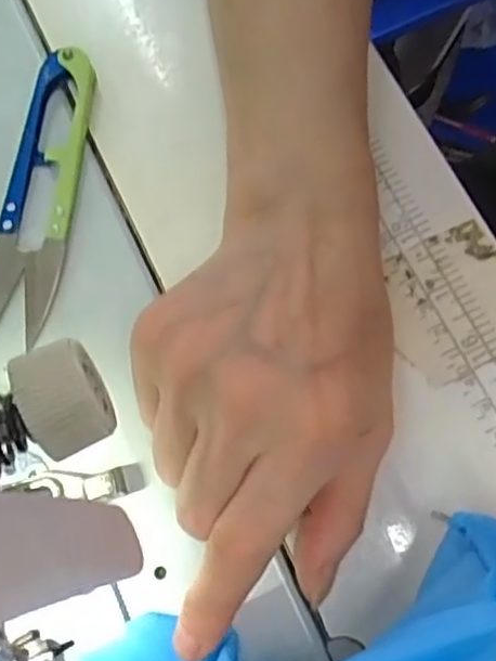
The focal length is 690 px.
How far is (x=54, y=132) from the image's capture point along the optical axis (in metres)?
0.27

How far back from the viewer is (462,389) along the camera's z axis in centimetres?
24.0

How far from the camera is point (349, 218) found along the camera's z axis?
0.22m

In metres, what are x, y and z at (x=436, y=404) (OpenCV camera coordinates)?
(0.066, 0.026, 0.240)

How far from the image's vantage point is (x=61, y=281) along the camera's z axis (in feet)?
0.84

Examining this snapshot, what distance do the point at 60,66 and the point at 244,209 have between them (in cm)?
10.6

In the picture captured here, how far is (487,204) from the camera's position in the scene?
1.342ft

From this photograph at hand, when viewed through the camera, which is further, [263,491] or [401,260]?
[401,260]

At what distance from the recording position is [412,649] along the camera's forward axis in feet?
0.57

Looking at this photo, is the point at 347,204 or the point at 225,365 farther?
the point at 347,204

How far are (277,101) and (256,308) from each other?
0.258 ft

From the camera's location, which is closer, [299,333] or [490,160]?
[299,333]

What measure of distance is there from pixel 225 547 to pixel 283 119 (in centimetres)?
13.6

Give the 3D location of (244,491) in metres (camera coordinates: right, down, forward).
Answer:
(-0.001, 0.044, 0.191)

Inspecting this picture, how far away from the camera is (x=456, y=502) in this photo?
0.23m

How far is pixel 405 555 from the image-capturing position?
226 mm

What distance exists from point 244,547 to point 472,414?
9.5 cm

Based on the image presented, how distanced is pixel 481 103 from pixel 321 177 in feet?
3.15

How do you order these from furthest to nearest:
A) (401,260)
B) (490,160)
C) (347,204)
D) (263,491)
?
1. (490,160)
2. (401,260)
3. (347,204)
4. (263,491)

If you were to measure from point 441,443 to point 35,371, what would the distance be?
0.16 m

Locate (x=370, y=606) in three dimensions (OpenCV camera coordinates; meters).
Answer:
(0.039, 0.087, 0.222)

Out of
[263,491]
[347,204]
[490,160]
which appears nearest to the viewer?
[263,491]

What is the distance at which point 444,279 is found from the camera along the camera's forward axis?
25.0 centimetres
